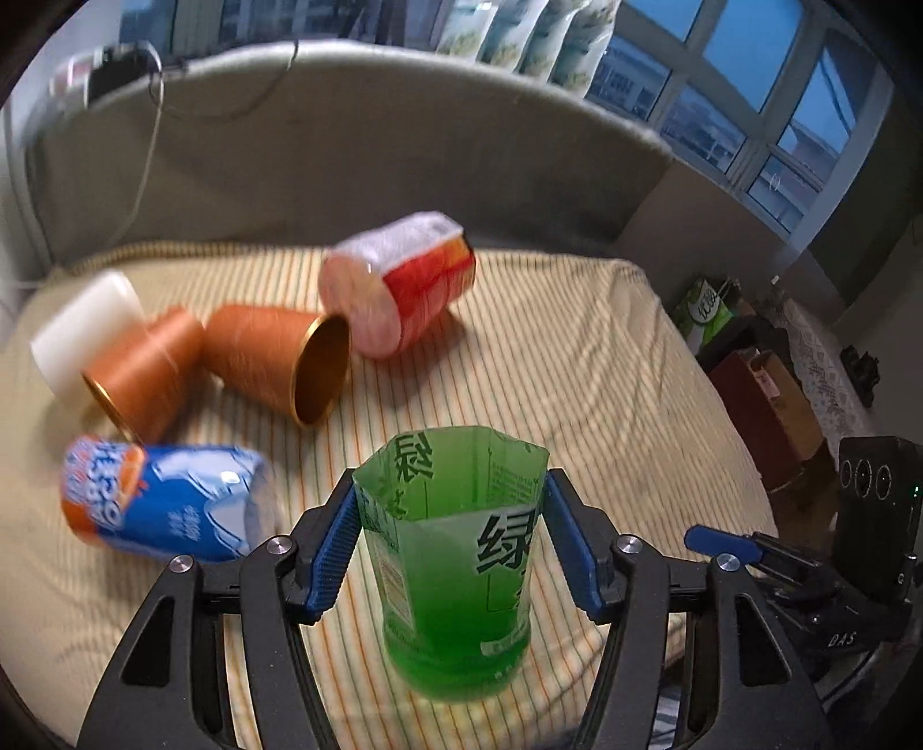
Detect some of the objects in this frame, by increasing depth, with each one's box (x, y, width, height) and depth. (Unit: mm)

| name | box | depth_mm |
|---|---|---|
| green package | [353, 426, 196, 274] | 128 |
| copper-colored cup | [203, 305, 147, 122] | 165 |
| green package | [671, 277, 63, 78] | 597 |

